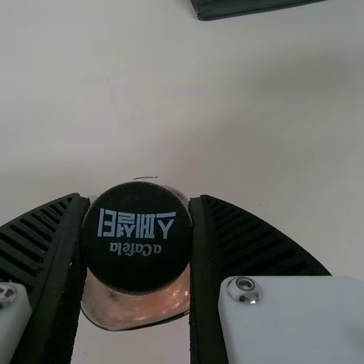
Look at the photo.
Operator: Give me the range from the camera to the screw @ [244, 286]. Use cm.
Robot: 7.2
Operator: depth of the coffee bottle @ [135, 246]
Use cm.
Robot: 9.8
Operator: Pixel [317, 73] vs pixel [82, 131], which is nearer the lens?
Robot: pixel [82, 131]
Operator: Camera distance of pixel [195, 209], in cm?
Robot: 11.5
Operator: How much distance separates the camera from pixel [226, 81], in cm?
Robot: 33.1
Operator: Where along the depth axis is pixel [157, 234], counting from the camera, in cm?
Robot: 10.0
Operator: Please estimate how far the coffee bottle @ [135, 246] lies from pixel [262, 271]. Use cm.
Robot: 4.0
